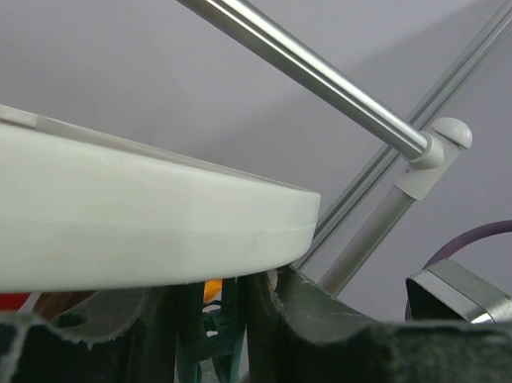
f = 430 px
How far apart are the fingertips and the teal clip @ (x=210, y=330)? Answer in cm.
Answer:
3.4 centimetres
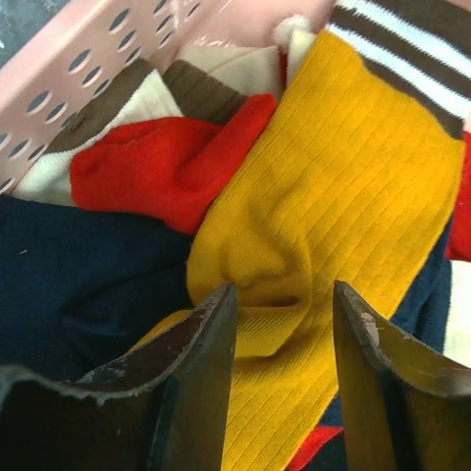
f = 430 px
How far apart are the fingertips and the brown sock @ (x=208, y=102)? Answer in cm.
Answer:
7.5 centimetres
